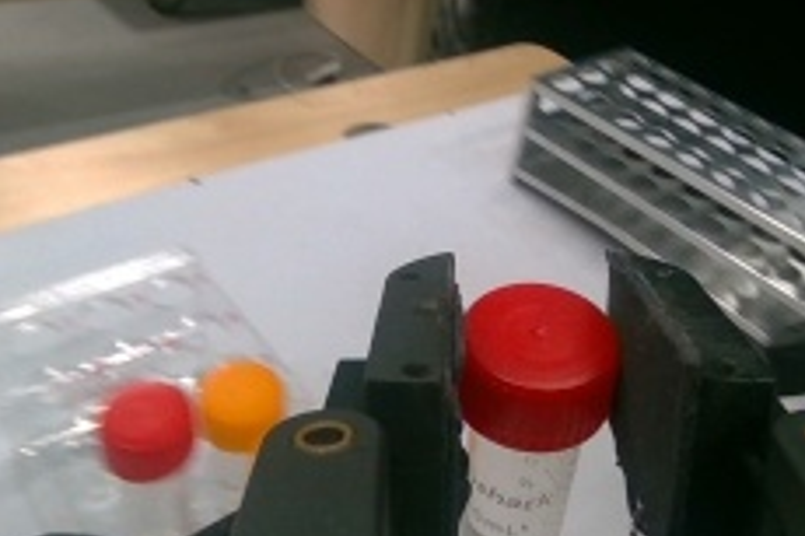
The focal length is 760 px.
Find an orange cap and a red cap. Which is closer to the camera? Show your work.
Orange cap: pixel (239, 390), depth ≈ 18.1 cm
Red cap: pixel (540, 369), depth ≈ 10.0 cm
Depths: 10.0 < 18.1
Answer: red cap
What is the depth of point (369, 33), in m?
2.111
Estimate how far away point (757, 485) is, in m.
0.078
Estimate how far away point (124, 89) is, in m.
1.823
